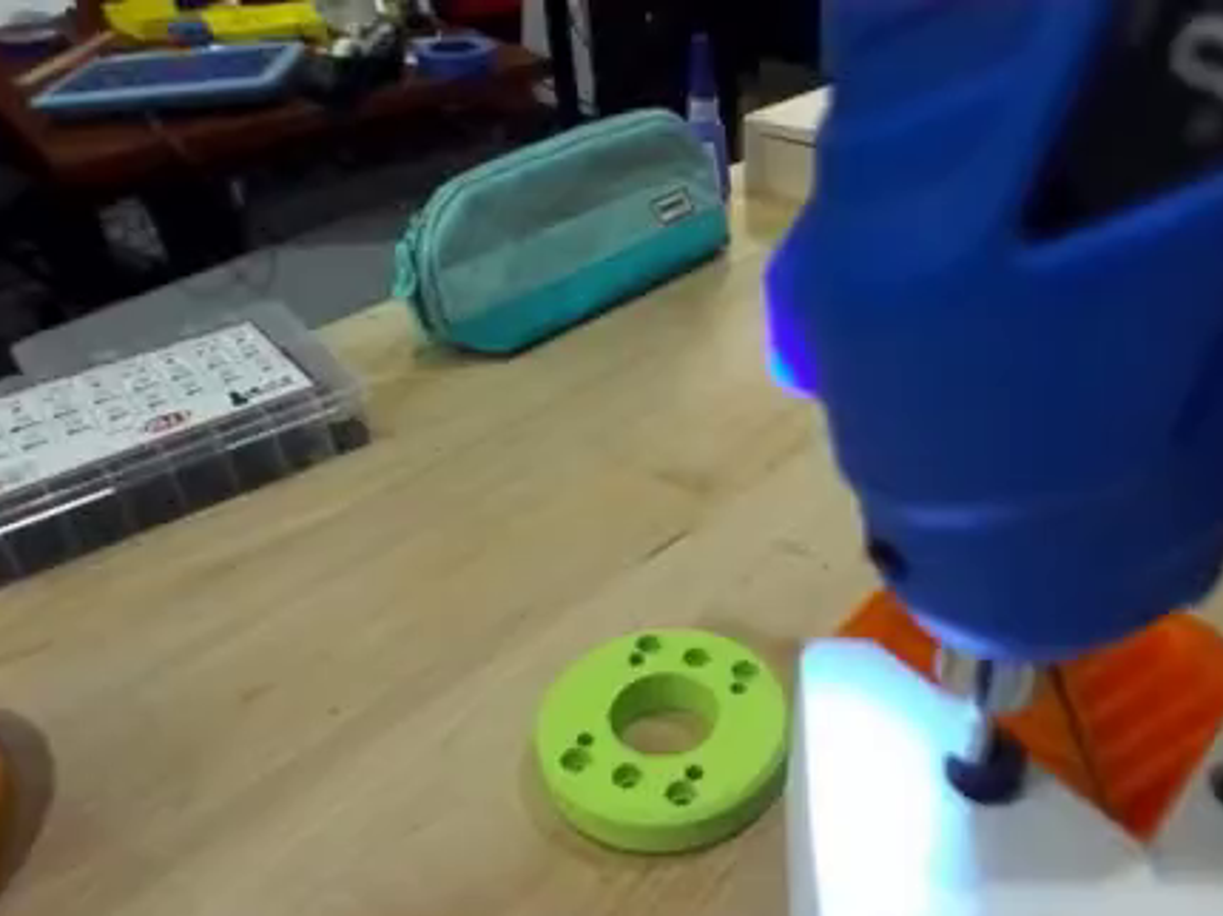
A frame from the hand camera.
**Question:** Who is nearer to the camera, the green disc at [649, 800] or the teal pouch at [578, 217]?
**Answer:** The green disc.

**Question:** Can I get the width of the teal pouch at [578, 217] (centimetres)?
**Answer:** 10.0 cm.

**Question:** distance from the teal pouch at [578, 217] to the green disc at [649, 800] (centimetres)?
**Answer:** 41.6 cm.

